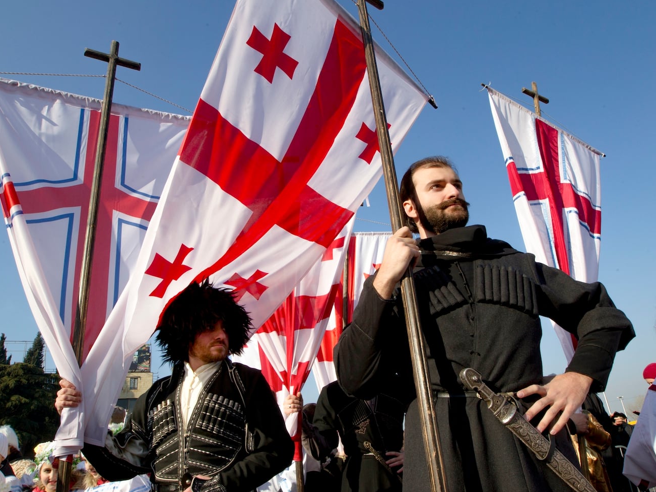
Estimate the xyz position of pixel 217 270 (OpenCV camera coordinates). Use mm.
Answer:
(-633, 141, 2864)

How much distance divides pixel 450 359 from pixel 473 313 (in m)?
0.19

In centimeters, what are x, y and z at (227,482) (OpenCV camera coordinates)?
(-49, 114, 239)

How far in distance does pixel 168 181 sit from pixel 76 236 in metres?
1.55

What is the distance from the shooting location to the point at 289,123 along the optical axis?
3.21 meters

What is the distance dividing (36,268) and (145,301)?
0.90 metres

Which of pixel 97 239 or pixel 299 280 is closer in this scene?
pixel 299 280

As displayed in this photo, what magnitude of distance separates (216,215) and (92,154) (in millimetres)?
2403

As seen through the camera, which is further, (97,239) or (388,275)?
(97,239)

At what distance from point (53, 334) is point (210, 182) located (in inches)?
49.7

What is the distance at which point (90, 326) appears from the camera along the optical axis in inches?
146

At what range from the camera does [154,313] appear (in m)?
2.67

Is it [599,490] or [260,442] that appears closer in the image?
[260,442]

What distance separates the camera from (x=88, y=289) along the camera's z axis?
338cm

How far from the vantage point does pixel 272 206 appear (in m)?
3.08

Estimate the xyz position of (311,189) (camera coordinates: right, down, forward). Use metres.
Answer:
(-0.11, -0.37, 3.25)

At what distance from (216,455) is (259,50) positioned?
239 centimetres

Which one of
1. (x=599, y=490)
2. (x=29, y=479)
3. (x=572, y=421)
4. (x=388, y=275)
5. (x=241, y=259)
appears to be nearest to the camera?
(x=388, y=275)

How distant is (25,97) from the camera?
4292 millimetres

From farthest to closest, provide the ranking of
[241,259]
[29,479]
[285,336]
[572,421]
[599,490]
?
[29,479]
[285,336]
[599,490]
[241,259]
[572,421]

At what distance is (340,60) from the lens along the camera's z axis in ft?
11.1

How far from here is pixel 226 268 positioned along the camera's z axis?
3.02 meters

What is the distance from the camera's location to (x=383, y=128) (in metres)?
2.34
